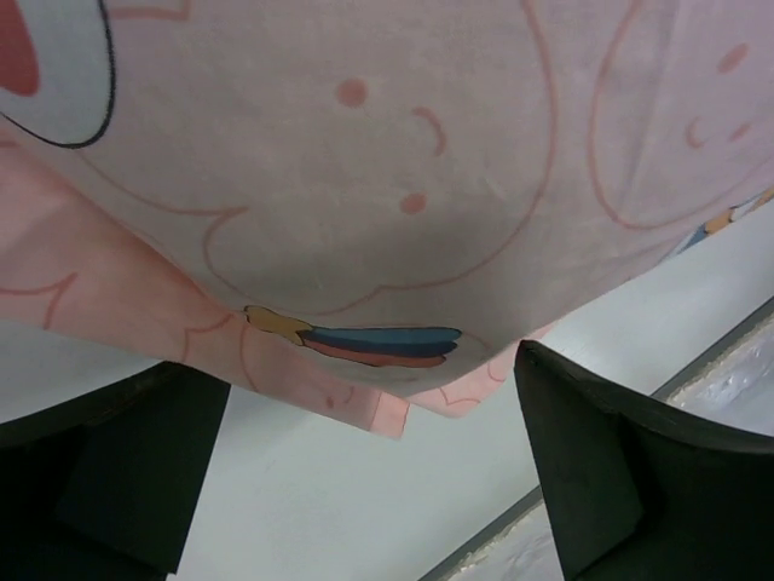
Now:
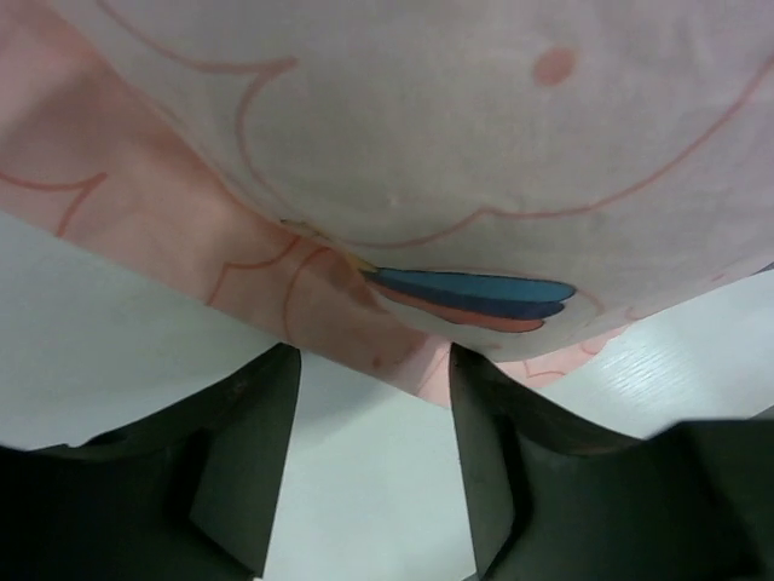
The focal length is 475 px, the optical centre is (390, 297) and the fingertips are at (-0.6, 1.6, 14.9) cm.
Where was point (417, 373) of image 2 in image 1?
[365, 410]
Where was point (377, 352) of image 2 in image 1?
[328, 394]
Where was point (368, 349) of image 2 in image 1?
[320, 391]
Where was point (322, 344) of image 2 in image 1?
[281, 390]
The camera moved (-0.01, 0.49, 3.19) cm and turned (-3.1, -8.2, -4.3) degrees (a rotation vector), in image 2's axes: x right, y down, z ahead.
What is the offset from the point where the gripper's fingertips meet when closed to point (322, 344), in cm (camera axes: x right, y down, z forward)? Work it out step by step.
Same point in image 1: (281, 390)
Lens distortion: too large to triangulate
Depth by eye: about 14.3 cm
Right of the camera = (x - centre x) * depth / focal length = (322 - 390) * 14.3 / 475 = -2.0 cm
Down from the camera = (y - centre y) * depth / focal length = (344 - 297) * 14.3 / 475 = 1.4 cm
From the fingertips = (right, down, depth) - fingertips = (-2.0, 1.4, 14.3) - (-0.6, 1.6, 14.9) = (-1.4, -0.2, -0.6) cm
Would closing now pinch that exact spot? yes
